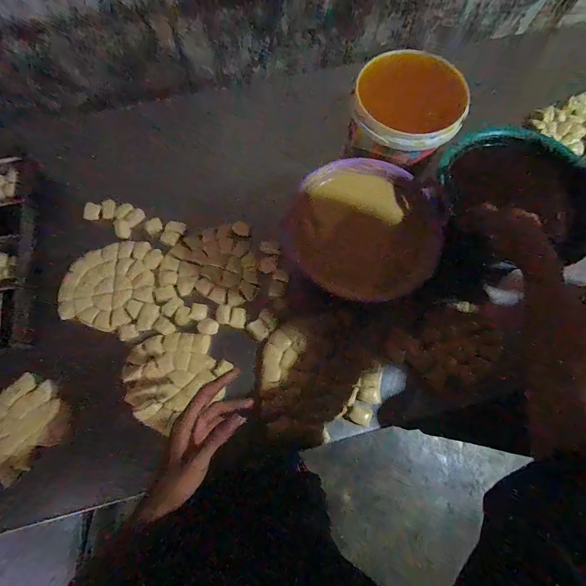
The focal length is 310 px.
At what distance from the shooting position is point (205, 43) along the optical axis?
3.244 feet

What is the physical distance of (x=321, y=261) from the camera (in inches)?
24.75

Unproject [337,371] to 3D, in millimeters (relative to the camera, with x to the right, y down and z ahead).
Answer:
(83, 150, 582)

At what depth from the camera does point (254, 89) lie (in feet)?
3.734

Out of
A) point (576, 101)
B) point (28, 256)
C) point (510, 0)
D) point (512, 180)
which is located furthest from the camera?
point (510, 0)

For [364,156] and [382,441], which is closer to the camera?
[364,156]

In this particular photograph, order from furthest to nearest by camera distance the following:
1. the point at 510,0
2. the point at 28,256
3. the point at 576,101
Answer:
the point at 510,0 → the point at 576,101 → the point at 28,256

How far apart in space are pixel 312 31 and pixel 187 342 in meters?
1.066

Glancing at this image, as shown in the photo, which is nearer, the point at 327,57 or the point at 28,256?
the point at 28,256

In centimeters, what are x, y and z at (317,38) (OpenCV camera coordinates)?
(7.8, -83.6, 104.4)

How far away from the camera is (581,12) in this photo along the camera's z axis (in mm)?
1286

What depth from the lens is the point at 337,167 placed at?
62.5 cm

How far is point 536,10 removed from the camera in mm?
1129

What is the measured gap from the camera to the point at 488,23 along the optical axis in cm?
114.5

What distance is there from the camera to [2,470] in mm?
506

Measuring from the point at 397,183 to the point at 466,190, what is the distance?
0.403 ft

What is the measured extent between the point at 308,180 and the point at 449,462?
135.0cm

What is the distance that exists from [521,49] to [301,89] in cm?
88.7

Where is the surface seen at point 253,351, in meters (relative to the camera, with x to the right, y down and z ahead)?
(-0.078, 0.114, 0.596)

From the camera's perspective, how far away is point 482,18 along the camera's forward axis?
113.0cm

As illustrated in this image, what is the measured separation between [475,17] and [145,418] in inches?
62.89

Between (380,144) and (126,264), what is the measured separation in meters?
0.558

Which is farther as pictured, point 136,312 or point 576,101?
point 576,101
